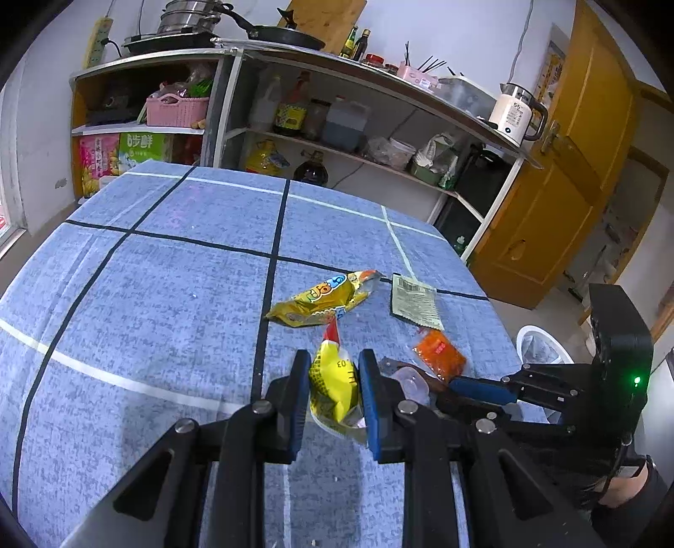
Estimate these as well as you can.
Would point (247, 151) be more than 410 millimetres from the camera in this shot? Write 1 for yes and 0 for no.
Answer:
1
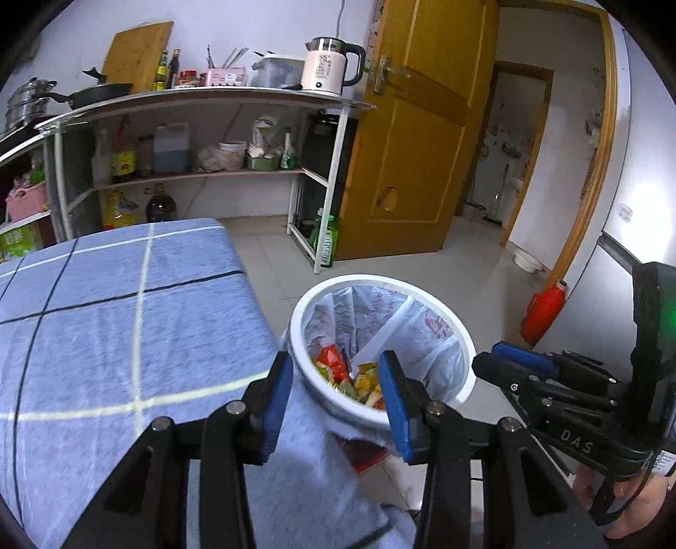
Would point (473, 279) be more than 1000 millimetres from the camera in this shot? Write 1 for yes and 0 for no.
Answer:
1
